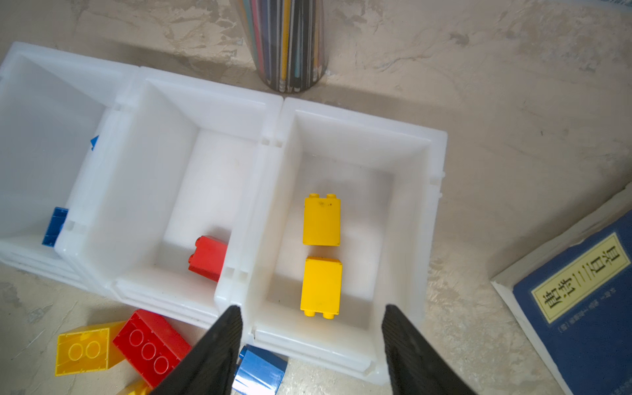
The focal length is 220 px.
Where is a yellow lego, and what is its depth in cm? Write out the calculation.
Location: (323, 269)
Edges: (302, 286), (340, 289)
Span in the image = sqrt((340 - 302)^2 + (289 - 286)^2) = 38 px
Actual span ≈ 3.2 cm
Depth = focal length * actual span / span in the image = 220 * 3.2 / 38 = 18.5 cm
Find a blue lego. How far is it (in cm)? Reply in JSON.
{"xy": [260, 373], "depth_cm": 19.5}
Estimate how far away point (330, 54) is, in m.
0.26
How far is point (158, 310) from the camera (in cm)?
18.9
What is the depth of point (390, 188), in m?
0.23
